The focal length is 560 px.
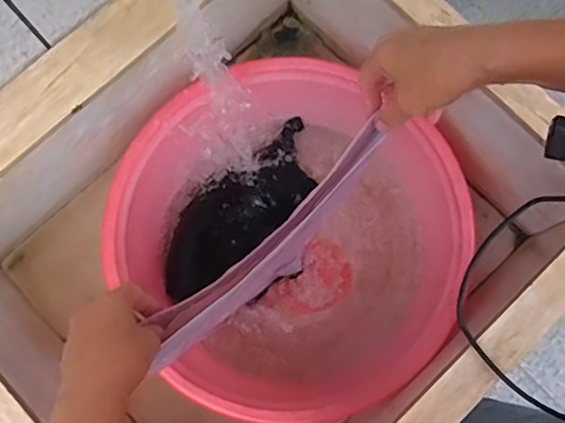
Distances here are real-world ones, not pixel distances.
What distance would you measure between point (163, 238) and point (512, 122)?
42.3 centimetres

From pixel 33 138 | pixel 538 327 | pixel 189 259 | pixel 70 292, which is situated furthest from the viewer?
pixel 70 292

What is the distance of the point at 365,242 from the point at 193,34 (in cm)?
32.7

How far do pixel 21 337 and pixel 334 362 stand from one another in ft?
1.15

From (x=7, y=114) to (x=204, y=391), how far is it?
33.6cm

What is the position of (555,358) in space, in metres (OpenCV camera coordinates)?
(0.628, 0.339, 1.255)

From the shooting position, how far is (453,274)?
1.992ft

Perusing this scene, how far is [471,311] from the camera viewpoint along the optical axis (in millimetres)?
704

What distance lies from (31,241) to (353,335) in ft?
1.41

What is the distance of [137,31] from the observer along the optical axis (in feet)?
1.88

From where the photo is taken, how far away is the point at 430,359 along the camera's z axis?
58.1 centimetres

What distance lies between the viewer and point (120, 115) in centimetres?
67.4

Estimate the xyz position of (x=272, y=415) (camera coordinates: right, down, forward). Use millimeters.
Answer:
(-10, 208, 566)

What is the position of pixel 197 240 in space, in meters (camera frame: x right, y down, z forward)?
(-0.103, 0.036, 0.690)

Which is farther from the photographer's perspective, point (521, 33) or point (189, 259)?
point (189, 259)

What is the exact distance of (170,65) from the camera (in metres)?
0.67

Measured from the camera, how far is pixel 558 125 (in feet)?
1.25

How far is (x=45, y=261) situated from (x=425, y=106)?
548 millimetres

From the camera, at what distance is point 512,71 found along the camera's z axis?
373 mm

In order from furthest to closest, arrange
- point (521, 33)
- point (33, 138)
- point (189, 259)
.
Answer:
1. point (189, 259)
2. point (33, 138)
3. point (521, 33)

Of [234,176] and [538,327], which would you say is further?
[234,176]

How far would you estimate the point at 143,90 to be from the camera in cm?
68.0

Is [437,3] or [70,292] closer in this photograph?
[437,3]
